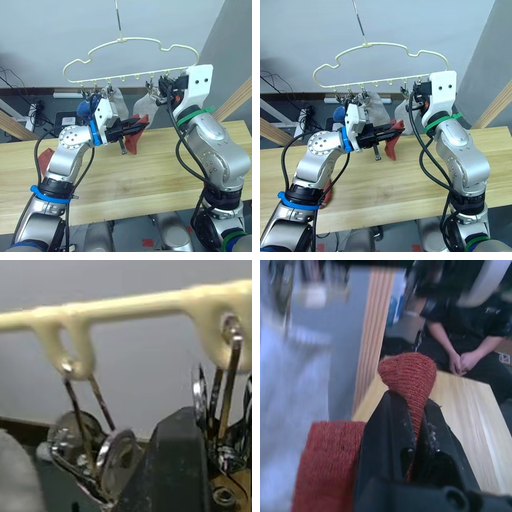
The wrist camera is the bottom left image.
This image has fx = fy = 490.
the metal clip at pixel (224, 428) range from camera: 10.0 cm.
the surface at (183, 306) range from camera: 8.6 cm.
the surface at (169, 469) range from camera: 7.7 cm.
